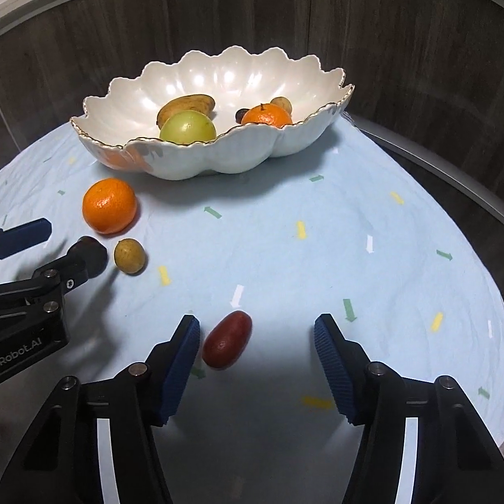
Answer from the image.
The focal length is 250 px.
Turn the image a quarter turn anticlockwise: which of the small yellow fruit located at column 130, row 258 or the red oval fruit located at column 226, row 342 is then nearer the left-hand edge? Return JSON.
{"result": "the small yellow fruit"}
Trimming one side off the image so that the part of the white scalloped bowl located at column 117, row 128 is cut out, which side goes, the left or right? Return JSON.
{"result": "left"}
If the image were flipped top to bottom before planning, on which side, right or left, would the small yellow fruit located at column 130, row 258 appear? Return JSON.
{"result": "left"}
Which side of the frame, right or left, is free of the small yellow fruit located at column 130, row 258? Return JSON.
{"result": "right"}
